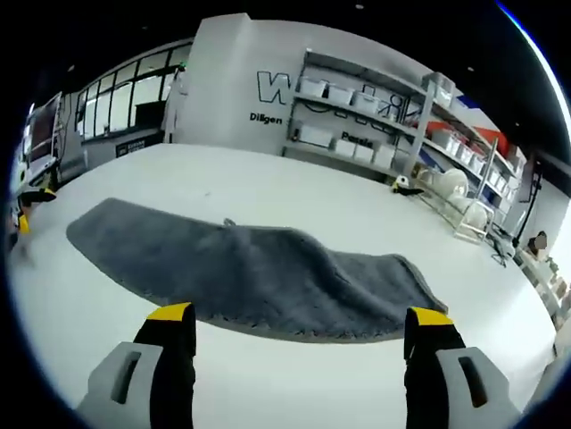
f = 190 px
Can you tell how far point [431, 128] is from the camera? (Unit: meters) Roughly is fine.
Somewhere near 2.09 meters.
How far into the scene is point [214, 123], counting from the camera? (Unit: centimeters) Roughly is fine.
Roughly 222 centimeters.
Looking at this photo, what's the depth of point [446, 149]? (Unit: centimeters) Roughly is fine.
Maybe 174 centimeters.
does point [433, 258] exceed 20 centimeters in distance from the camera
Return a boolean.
true
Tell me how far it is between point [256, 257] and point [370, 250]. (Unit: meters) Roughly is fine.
About 0.23 meters, straight-line.
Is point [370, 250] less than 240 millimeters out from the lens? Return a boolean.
false
